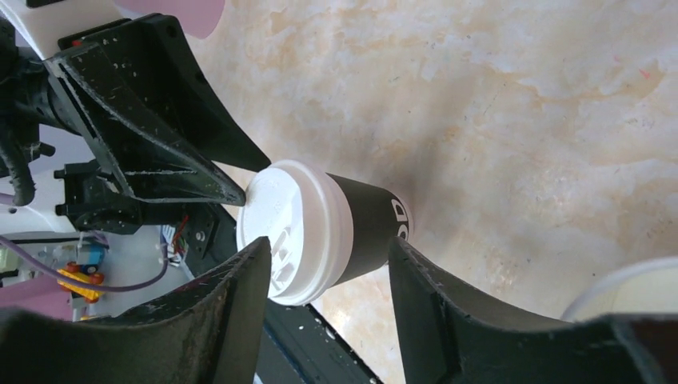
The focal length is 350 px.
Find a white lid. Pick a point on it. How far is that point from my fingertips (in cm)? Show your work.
Where the fingertips would meet: pixel (330, 242), depth ≈ 14.9 cm
White lid: pixel (295, 211), depth ≈ 19.2 cm
Ahead = object depth - fingertip depth = 19.2 - 14.9 = 4.3 cm
Right of the fingertips ≈ -2.0 cm
Down from the fingertips ≈ -1.1 cm
Total distance = sqrt(ahead^2 + right^2 + down^2) = sqrt(4.3^2 + (-2.0)^2 + (-1.1)^2) = 4.9 cm
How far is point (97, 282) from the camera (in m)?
0.741
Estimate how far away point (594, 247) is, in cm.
20.3
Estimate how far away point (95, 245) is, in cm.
75.2
